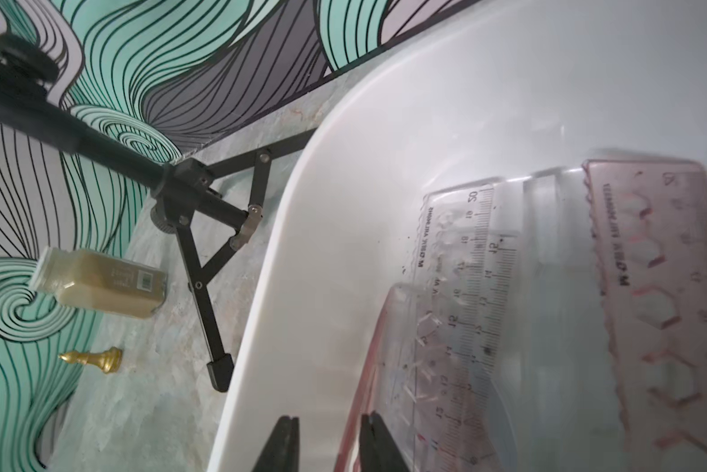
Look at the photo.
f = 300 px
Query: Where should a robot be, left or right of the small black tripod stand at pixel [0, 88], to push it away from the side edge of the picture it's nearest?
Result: Left.
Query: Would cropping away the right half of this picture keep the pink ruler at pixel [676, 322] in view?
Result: No.
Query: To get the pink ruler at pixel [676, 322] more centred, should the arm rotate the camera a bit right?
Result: Yes.
